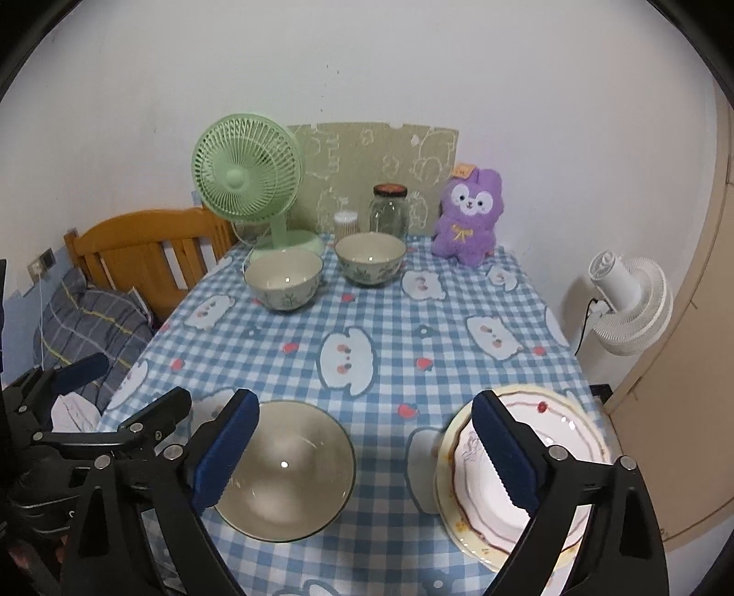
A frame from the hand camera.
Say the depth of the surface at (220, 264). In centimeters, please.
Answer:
57.9 cm
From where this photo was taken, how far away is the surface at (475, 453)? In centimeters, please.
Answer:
22.3 cm
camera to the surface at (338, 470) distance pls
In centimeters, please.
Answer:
19.6 cm
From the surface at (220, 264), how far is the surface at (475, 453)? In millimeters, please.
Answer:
608 mm
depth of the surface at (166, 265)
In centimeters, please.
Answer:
76.0 cm
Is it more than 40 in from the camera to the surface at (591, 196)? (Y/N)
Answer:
N
